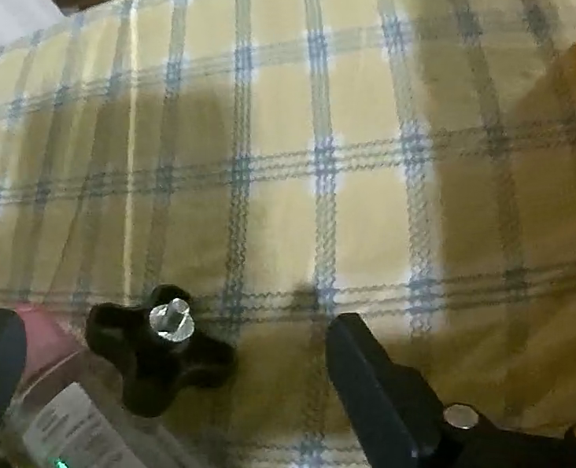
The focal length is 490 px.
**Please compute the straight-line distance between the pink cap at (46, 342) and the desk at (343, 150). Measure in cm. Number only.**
11.4

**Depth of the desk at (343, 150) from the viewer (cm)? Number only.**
15.9

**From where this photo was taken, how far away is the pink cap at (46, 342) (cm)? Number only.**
13.5

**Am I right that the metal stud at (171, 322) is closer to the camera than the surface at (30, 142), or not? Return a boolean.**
True

